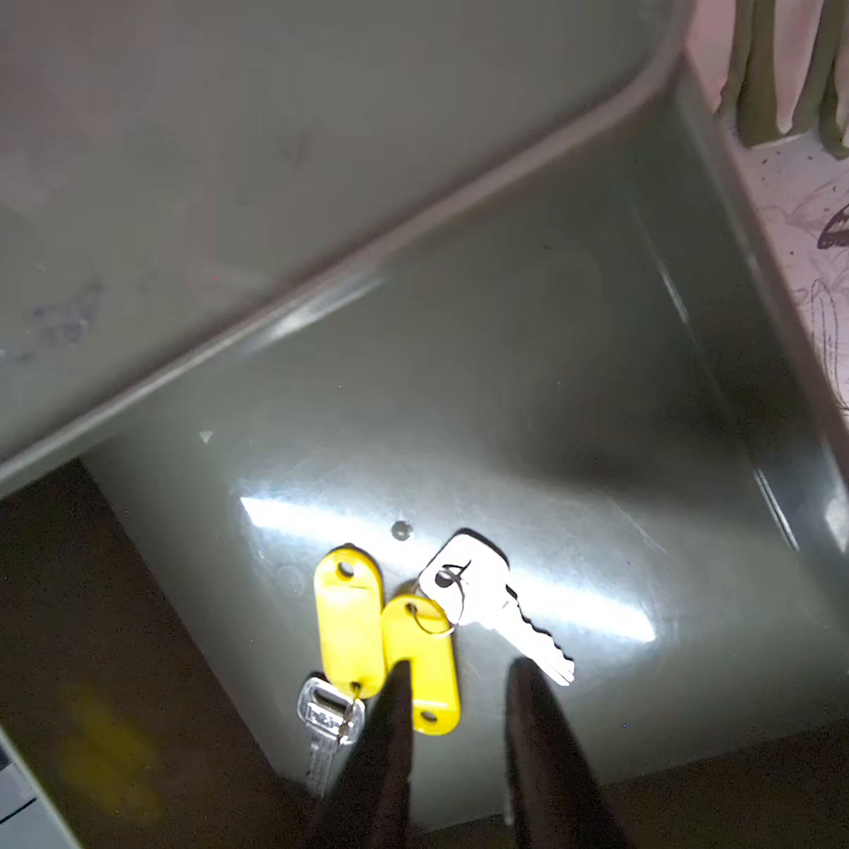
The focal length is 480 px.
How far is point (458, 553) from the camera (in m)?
0.142
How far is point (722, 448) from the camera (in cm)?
12.2
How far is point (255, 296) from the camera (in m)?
0.078
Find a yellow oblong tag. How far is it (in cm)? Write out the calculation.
Location: (415, 626)
Edges: (411, 595), (429, 734)
Apparent span = √((429 - 411)² + (734 - 595)²) = 140 px
Real span ≈ 4.7 cm
Depth = focal length × real span / apparent span = 480 × 4.7 / 140 = 16.1 cm
